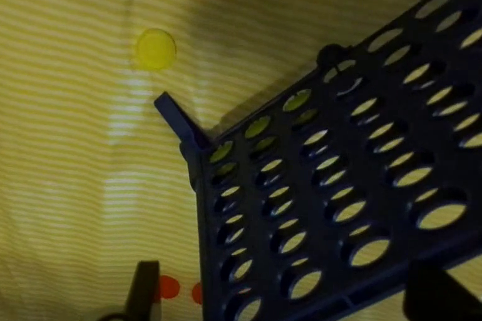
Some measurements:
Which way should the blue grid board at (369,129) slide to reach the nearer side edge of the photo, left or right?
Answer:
right
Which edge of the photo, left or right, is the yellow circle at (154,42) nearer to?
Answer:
left
